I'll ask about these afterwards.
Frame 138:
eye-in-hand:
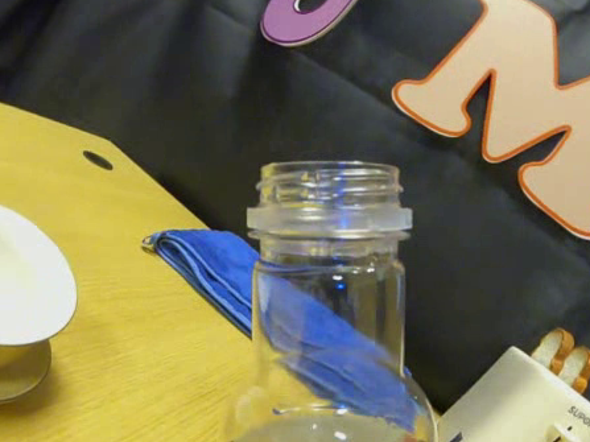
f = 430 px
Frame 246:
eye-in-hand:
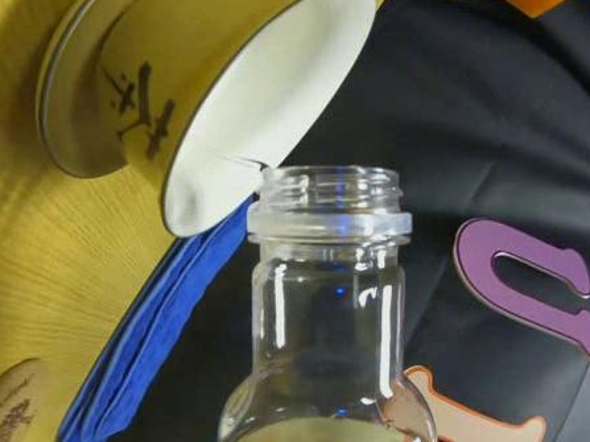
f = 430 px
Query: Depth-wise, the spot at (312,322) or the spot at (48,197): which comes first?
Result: The spot at (312,322)
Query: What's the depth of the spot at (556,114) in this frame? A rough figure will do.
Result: About 785 millimeters
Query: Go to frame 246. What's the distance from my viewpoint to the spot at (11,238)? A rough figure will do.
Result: About 129 millimeters
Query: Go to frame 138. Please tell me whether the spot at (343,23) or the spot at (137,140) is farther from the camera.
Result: The spot at (137,140)
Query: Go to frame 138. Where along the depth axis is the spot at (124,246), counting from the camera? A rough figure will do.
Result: About 466 millimeters
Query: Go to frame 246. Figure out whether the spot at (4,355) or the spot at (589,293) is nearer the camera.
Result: The spot at (4,355)
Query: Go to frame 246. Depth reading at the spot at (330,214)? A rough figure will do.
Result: About 95 millimeters
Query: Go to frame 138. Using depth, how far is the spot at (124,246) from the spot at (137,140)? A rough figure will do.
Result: About 390 millimeters
